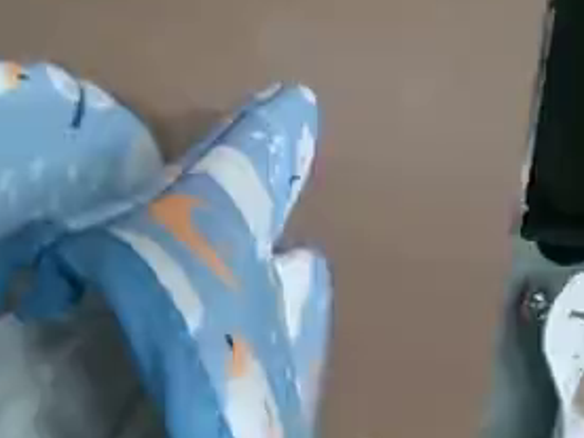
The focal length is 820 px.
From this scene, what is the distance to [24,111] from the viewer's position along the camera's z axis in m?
0.27

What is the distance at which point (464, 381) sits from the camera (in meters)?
0.48

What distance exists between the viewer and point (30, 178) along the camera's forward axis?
0.27 meters

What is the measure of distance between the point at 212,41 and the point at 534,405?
1785 mm

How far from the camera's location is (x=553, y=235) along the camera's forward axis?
3.631 ft

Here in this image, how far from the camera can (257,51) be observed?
0.35 meters

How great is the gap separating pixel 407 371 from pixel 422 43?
0.579 ft

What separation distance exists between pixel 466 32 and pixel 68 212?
25.9 cm

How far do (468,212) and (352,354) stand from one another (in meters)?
0.11

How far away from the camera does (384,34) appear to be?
40.5cm

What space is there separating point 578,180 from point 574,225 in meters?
0.12

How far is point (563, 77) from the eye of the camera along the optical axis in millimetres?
1105

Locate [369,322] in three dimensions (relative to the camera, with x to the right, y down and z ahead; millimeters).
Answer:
(40, 54, 421)

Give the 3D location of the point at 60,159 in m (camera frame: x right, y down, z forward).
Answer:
(-0.077, -0.020, 0.277)

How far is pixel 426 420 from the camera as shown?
46.2 cm

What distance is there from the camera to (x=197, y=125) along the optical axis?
0.34m

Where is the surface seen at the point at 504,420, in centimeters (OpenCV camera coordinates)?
(49.3, 46.6, 186.1)
